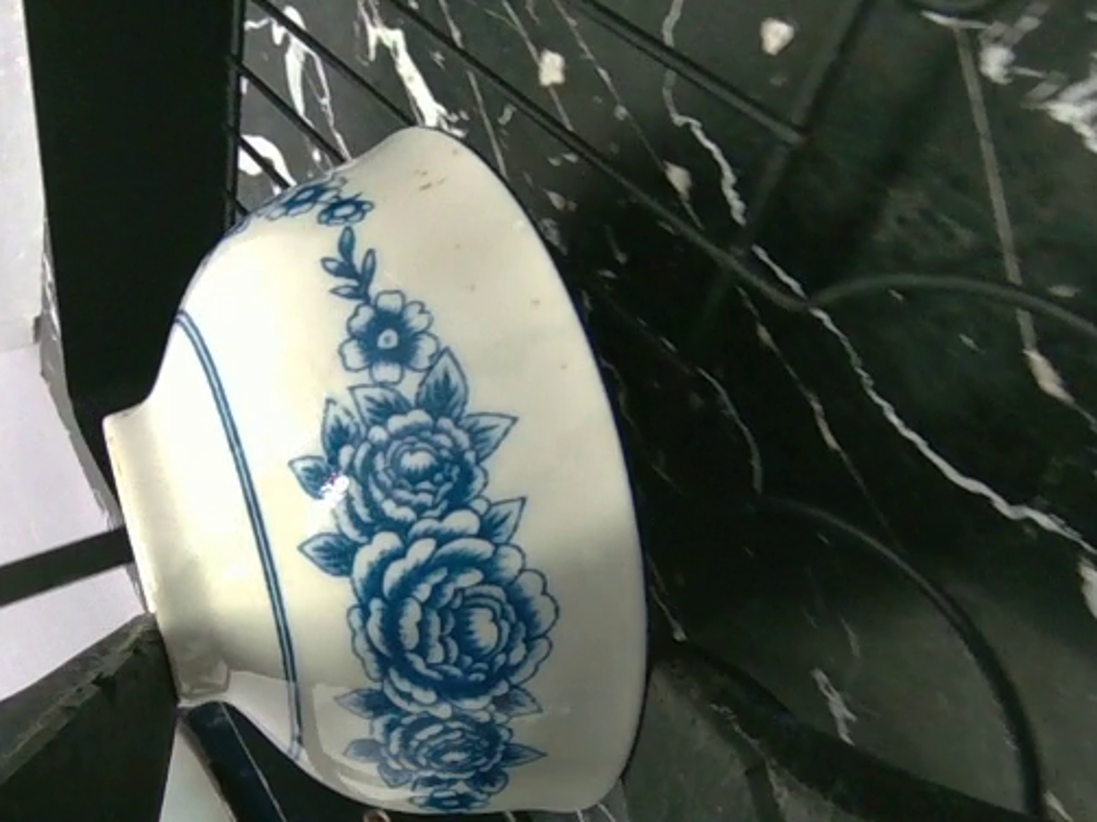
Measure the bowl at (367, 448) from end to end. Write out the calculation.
Physical size ≈ 8.9 cm
Edges: (298, 186), (454, 812)
Size in the image = √((454 - 298)² + (812 - 186)²) = 645 px
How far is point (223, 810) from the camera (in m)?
0.292
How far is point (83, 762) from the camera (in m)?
0.104
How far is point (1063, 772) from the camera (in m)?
0.133
